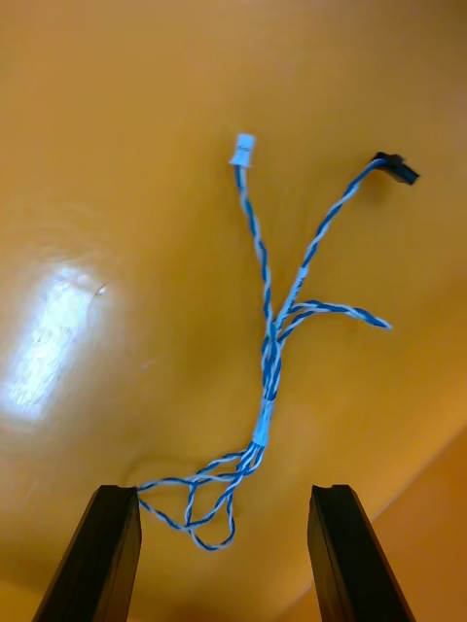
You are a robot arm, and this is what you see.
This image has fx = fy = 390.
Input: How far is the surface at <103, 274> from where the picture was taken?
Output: 12.0 centimetres
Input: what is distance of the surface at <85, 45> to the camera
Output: 9.7 centimetres
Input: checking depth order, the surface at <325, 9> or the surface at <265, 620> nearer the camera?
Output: the surface at <325, 9>
